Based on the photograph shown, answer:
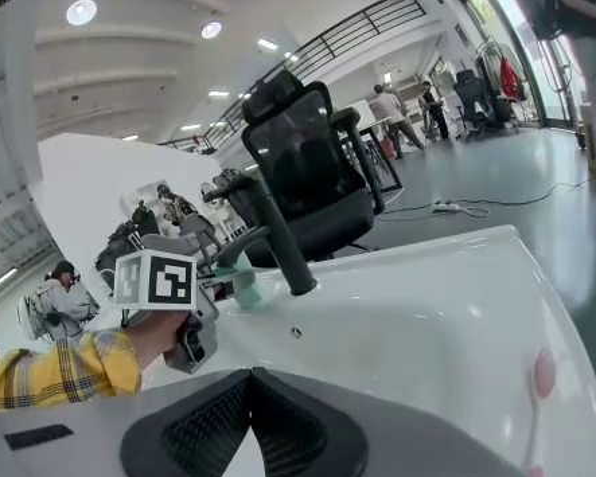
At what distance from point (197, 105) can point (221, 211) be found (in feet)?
13.35

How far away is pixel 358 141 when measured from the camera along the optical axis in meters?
0.67

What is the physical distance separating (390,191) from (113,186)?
12.690 feet

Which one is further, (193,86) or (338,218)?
(193,86)

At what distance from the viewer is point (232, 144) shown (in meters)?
5.91

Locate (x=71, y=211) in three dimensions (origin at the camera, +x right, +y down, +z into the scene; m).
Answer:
(-2.852, -0.485, 1.671)

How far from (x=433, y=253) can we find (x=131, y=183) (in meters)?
3.88

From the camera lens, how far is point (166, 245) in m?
1.18

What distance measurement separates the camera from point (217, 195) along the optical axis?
79.1cm

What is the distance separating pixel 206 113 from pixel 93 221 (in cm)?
527.1

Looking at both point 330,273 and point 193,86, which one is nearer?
point 330,273

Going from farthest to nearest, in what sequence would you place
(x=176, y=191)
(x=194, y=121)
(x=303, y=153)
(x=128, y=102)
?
1. (x=194, y=121)
2. (x=128, y=102)
3. (x=176, y=191)
4. (x=303, y=153)

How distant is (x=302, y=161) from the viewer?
98.3 centimetres

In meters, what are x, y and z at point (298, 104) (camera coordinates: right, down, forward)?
(0.021, -0.646, 0.922)

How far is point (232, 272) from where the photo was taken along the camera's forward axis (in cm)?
29.9

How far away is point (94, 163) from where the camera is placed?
2.16 metres

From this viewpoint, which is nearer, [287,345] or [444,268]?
[444,268]

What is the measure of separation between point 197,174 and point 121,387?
4781 mm

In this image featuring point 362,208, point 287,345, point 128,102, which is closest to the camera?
point 287,345

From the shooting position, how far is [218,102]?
553.7 cm

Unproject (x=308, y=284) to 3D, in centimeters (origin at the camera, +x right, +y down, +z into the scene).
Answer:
(1.7, 6.7, 30.1)

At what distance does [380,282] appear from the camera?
24.7cm

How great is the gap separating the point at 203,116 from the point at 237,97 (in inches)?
47.82
